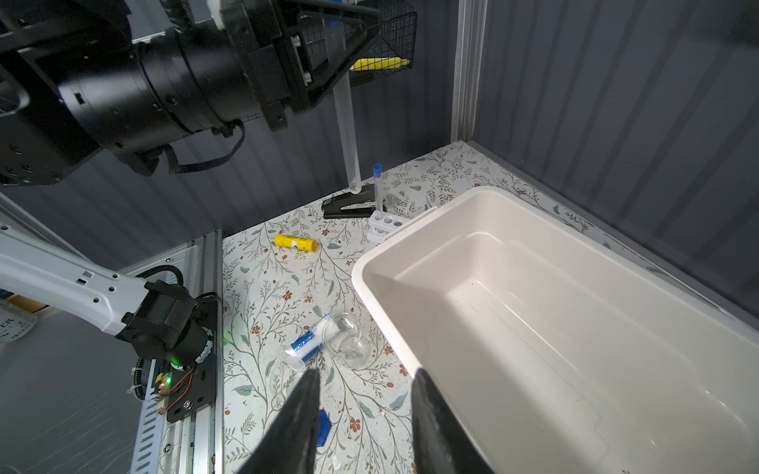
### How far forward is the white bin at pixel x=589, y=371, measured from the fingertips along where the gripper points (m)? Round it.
0.16

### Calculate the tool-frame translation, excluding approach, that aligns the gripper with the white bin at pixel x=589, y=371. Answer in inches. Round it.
right 11 and down 8

